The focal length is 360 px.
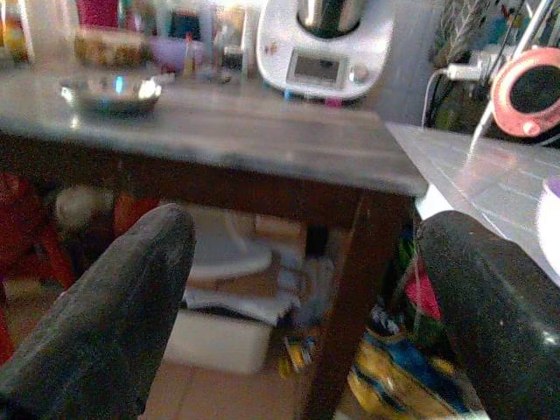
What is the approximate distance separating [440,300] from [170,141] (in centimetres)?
37.9

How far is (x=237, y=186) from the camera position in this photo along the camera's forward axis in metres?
0.439

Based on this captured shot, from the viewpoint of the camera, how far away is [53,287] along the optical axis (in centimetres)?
104.5

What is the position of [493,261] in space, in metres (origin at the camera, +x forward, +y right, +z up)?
(0.071, 0.044, -0.011)

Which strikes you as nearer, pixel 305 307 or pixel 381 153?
pixel 381 153

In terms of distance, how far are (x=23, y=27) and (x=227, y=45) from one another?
430 mm

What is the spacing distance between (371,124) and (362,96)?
0.134m

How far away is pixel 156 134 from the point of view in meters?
0.430

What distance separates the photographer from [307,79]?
2.416ft

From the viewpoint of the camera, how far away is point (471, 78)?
2.319ft

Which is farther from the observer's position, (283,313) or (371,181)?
(283,313)

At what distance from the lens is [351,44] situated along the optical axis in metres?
0.743

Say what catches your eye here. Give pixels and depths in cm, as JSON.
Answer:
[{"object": "white kitchen appliance", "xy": [326, 44], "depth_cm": 74.9}]

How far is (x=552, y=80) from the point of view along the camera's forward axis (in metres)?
0.597

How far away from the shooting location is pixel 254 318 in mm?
813

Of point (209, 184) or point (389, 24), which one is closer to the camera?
point (209, 184)

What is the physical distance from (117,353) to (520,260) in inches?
3.09

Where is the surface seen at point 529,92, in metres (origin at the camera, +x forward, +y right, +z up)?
(0.612, 0.441, 0.199)
